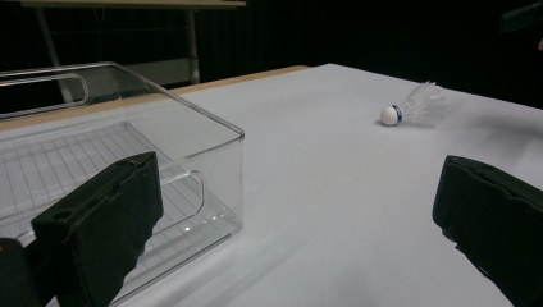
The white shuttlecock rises 1.9 in from the table.
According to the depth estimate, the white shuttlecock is 15.0 in from the camera.
